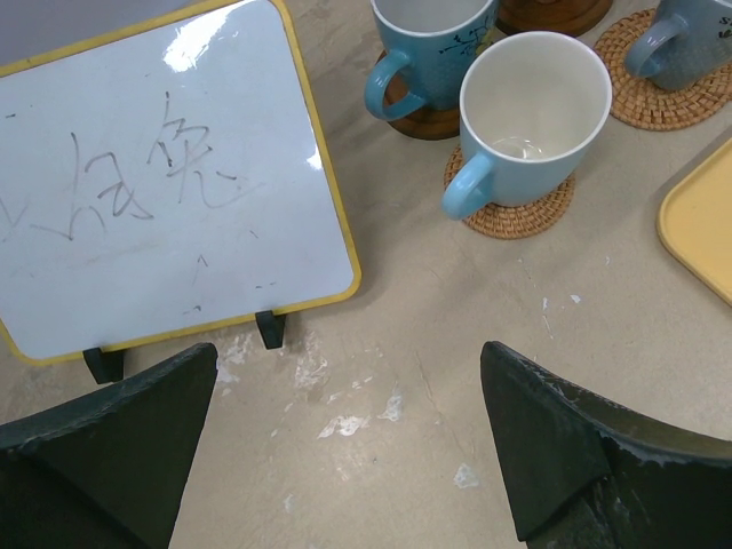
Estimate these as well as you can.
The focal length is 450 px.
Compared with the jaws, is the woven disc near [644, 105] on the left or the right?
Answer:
right
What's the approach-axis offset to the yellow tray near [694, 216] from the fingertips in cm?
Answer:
17
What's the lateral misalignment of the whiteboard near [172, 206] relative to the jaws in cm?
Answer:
left by 13
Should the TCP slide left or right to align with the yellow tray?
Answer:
right
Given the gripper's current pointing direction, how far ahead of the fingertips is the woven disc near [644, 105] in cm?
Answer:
25
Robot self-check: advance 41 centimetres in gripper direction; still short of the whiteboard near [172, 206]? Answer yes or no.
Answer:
no
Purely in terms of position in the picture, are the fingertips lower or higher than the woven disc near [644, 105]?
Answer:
lower
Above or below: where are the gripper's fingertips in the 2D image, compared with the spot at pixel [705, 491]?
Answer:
above
